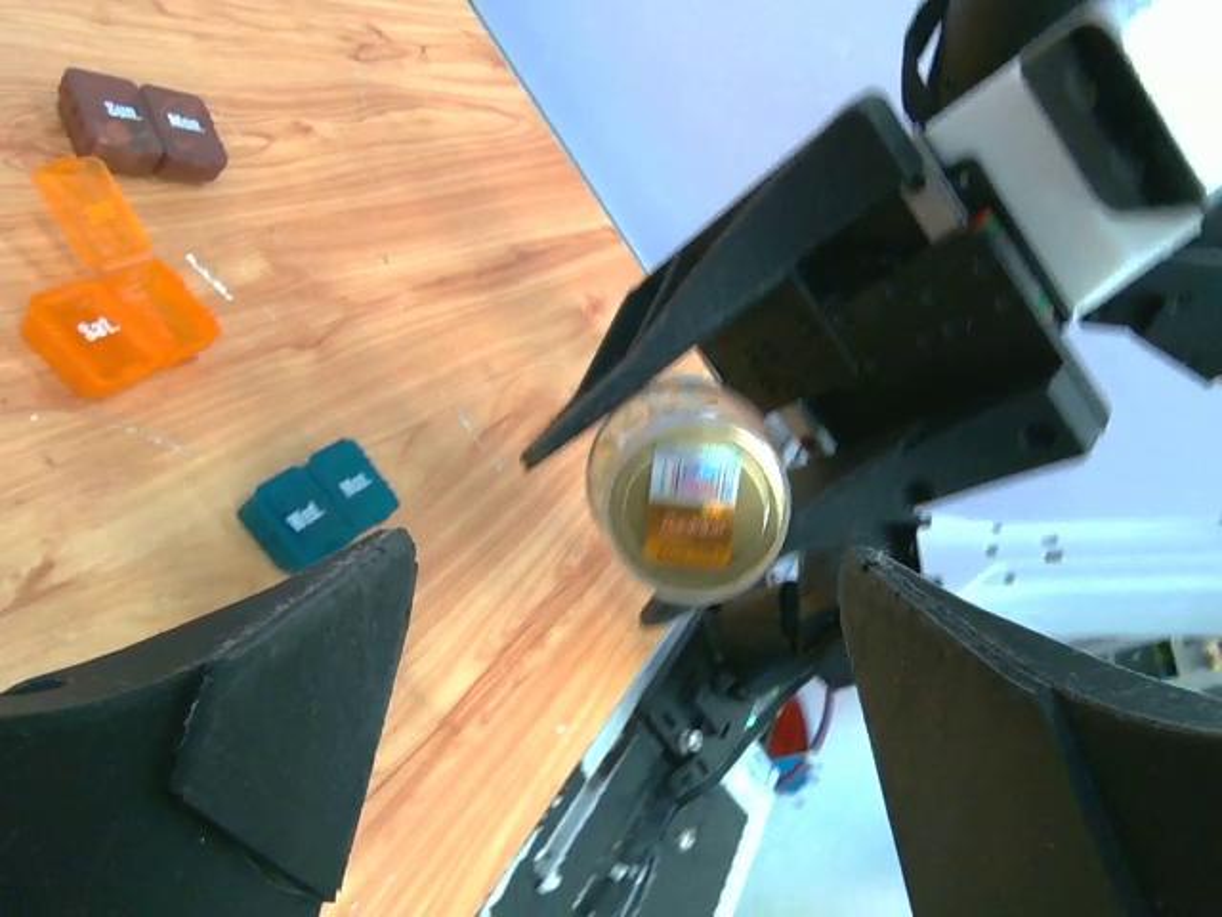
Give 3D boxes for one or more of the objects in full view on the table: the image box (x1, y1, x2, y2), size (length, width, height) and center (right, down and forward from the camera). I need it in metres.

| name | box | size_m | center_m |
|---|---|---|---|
| orange translucent block | [21, 281, 164, 397] | [0.041, 0.033, 0.024] | [-0.196, -0.042, 0.281] |
| brown block | [139, 86, 227, 181] | [0.039, 0.026, 0.024] | [-0.202, -0.146, 0.347] |

